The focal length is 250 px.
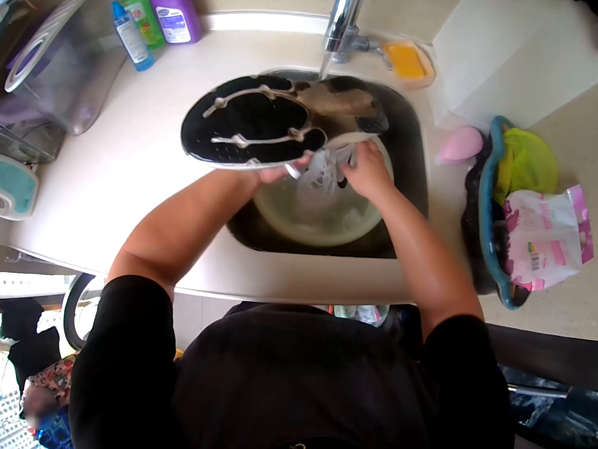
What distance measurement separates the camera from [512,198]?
34.6 centimetres

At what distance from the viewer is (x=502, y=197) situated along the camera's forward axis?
39.6 centimetres

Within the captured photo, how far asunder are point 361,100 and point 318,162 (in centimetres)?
21.6

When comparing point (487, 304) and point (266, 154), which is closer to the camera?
point (266, 154)

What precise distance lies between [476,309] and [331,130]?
0.288 meters

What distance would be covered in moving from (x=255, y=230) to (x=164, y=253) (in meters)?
0.297

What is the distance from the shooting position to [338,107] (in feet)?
0.951

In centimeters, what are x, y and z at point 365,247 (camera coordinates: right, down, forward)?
(16.1, 5.6, 59.4)

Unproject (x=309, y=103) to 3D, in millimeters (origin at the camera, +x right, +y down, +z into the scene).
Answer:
(12, -137, 261)

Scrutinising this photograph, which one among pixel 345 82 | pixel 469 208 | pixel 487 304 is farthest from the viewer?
pixel 487 304

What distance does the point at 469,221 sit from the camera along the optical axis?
0.408 meters

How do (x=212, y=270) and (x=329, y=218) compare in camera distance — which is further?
(x=329, y=218)

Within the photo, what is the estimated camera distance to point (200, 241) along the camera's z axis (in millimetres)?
297

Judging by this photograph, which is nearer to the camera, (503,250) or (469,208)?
(503,250)

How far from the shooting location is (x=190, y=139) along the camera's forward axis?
0.225 meters

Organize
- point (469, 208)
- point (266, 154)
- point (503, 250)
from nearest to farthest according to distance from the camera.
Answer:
point (266, 154) < point (503, 250) < point (469, 208)

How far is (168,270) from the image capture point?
269mm

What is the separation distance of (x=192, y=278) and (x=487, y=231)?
48.9 cm

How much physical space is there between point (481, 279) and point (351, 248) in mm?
314

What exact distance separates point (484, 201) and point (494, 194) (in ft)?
0.373

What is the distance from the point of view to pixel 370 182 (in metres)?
0.379

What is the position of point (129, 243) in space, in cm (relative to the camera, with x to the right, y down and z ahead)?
(-19.9, 2.3, 24.6)

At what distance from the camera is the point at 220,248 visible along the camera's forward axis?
0.387 m
